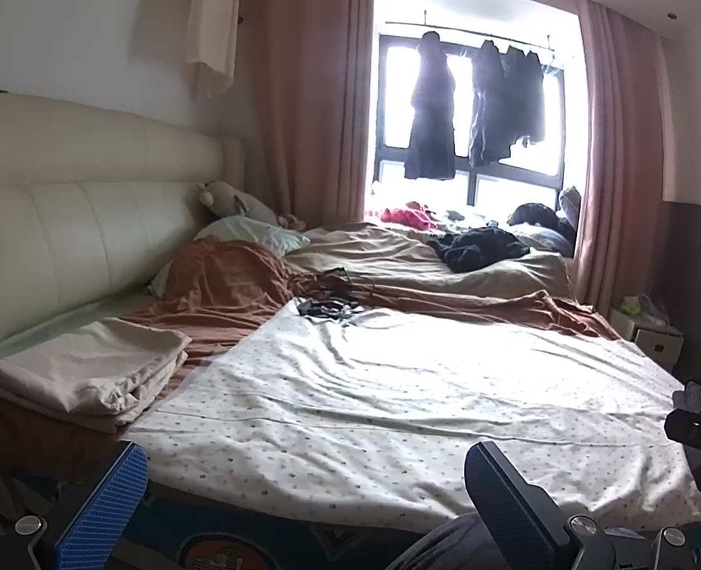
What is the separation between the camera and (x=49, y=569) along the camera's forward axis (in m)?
0.044

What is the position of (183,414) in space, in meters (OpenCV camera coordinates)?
(-0.254, 0.196, 0.518)

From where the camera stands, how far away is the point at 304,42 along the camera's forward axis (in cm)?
177.1

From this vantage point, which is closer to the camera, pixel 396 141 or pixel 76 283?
pixel 76 283

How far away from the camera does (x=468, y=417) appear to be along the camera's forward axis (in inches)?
24.62

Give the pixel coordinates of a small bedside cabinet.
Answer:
(654, 335)

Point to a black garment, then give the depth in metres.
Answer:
(480,249), 1.664 metres

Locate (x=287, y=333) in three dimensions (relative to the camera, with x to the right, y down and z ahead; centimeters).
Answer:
(-15.5, 12.2, 93.5)

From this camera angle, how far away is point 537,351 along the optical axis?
3.349ft

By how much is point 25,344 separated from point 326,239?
49.34 inches

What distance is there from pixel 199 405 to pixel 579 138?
119.13 inches

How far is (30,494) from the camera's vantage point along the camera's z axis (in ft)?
1.445

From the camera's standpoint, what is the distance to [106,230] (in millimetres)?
955

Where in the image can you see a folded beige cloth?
[96,366]

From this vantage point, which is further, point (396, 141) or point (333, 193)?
point (396, 141)

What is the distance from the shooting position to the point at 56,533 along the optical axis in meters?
0.052

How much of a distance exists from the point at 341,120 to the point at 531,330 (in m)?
1.386

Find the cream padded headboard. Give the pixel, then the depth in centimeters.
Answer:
(83, 199), 87.5 centimeters

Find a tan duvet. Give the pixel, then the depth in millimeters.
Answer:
[400, 255], 1787 millimeters

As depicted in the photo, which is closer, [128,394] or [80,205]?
[128,394]

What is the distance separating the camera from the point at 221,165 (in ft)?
6.097

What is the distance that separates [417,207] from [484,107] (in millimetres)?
825

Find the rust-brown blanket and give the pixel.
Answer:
(232, 280)
